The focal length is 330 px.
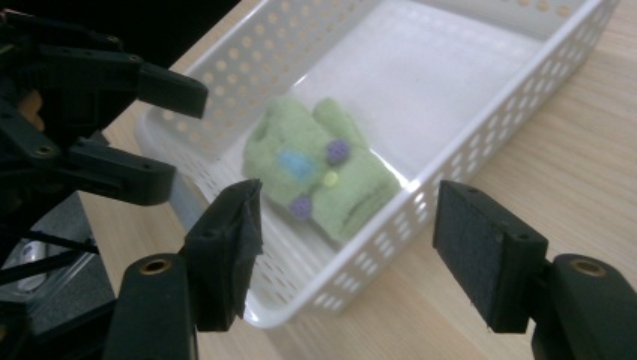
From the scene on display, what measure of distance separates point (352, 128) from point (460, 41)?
0.427ft

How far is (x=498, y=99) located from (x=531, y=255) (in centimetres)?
10.7

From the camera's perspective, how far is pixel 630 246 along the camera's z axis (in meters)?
0.17

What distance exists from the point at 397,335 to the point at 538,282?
0.15 metres

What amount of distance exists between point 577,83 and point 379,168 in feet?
0.50

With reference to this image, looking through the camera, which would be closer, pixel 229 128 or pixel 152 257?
pixel 152 257

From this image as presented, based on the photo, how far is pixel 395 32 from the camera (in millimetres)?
308

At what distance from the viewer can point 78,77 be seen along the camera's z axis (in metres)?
0.18

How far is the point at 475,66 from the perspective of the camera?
0.26 metres

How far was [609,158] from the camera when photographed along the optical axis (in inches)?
7.75

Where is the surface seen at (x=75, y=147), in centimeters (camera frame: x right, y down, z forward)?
(-9.8, -1.3, 13.2)

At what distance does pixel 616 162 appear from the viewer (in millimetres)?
194

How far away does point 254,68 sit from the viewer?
0.969 feet

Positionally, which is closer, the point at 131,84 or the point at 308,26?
the point at 131,84

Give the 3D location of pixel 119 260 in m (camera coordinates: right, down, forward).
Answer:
(-0.193, 0.079, 0.316)

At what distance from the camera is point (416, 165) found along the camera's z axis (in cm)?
24.2

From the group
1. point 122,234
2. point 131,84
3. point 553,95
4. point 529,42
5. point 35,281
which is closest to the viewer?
point 131,84

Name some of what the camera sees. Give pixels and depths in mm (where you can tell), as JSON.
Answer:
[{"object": "toy", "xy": [316, 176], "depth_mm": 221}, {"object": "basket wall", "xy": [451, 161]}]
